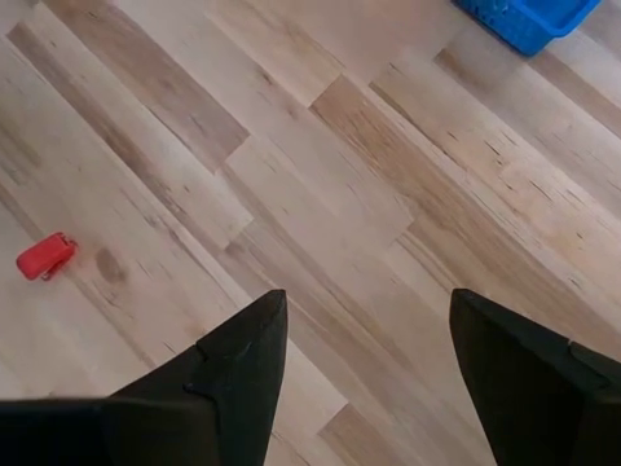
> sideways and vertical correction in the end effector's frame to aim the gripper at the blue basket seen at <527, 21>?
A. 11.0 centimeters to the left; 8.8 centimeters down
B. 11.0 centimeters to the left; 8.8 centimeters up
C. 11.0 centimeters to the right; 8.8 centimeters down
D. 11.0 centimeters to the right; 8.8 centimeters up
D. 11.0 centimeters to the right; 8.8 centimeters up
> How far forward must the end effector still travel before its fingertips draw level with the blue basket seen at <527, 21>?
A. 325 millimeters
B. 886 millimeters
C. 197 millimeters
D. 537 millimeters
C. 197 millimeters
